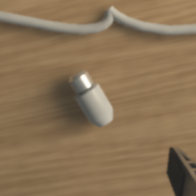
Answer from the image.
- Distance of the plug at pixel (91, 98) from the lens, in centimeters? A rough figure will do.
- Roughly 23 centimeters from the viewpoint.
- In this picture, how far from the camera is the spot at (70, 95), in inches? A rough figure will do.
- It's roughly 10 inches from the lens.
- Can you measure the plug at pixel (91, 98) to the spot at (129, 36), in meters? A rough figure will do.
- It comes to 0.05 meters.
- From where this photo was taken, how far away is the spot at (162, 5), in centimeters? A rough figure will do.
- Maybe 23 centimeters.
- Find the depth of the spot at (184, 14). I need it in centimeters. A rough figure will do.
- About 23 centimeters.
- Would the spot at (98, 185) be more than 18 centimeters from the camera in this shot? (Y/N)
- Y
